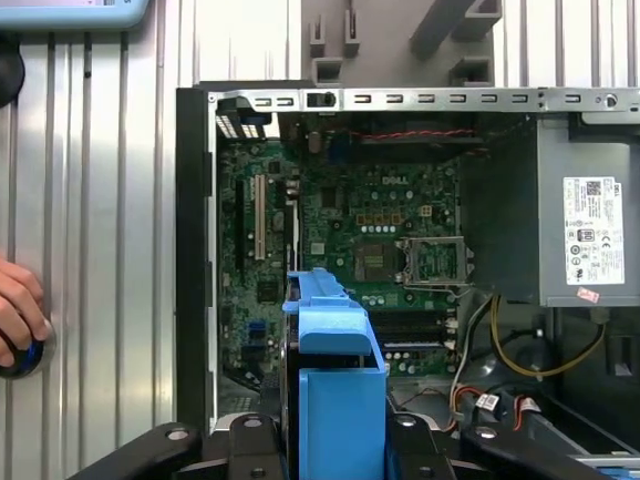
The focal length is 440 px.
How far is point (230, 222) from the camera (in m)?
0.454
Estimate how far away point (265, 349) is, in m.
0.448
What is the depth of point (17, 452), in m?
0.469
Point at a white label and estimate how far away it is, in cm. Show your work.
Position in the image: (591, 198)
Edges: (592, 178), (595, 284)
Span in pixels = sqrt((595 - 592)**2 + (284 - 178)**2) = 106 px
Actual span ~ 7.7 cm
Distance = focal length * actual span / span in pixels = 440 * 7.7 / 106 = 32.0 cm
